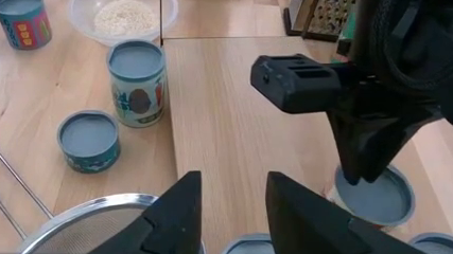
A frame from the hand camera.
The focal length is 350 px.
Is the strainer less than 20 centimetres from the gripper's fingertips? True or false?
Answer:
false
